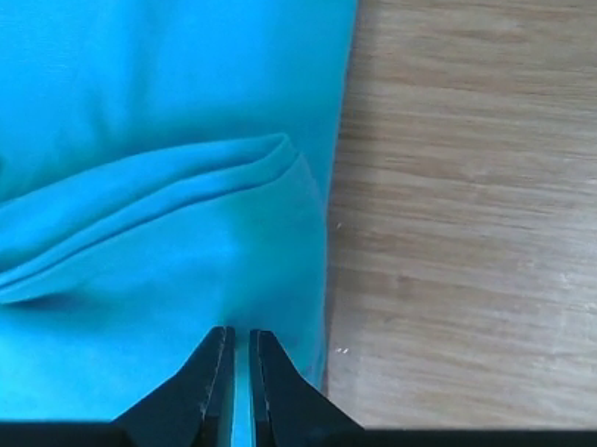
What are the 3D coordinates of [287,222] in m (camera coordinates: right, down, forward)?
(-0.003, 0.000, 0.155)

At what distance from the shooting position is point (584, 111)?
14.6 centimetres

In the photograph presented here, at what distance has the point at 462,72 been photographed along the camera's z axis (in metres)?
0.15

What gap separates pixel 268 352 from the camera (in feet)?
0.39

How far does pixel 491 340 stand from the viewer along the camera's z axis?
16.3 centimetres

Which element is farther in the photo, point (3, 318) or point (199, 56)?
point (3, 318)

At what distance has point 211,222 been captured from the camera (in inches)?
6.19

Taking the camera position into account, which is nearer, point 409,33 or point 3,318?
point 409,33

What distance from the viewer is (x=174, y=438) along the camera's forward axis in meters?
0.07

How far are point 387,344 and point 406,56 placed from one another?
80 mm

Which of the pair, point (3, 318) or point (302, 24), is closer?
point (302, 24)

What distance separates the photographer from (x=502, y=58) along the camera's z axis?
147 millimetres

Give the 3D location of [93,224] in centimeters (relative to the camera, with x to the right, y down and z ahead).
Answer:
(-6.0, 0.0, 16.4)

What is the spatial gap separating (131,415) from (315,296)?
8.4 centimetres

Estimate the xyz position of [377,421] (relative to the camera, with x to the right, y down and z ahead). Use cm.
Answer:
(2.4, 6.1, 17.6)

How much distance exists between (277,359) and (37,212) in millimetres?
95

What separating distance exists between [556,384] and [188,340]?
10.5cm

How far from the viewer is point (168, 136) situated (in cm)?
16.2

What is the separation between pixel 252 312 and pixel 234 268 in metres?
0.01

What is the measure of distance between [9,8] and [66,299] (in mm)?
87

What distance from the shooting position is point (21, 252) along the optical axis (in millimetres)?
170
